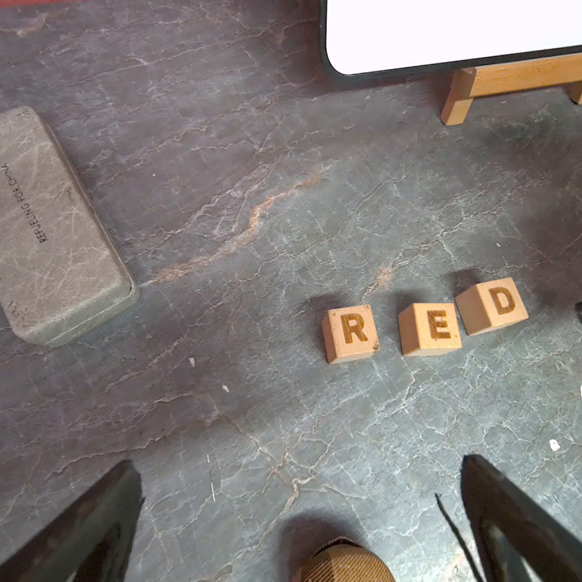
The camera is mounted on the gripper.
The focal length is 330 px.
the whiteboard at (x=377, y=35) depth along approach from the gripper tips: 23cm
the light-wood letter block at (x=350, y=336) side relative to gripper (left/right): right
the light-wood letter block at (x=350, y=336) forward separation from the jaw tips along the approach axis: 11cm
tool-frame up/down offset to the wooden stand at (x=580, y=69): up 12cm
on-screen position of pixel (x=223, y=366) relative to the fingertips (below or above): above
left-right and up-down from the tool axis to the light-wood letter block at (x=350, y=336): right 3cm and down 3cm
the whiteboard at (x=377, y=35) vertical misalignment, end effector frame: up 14cm
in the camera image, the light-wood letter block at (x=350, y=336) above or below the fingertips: above
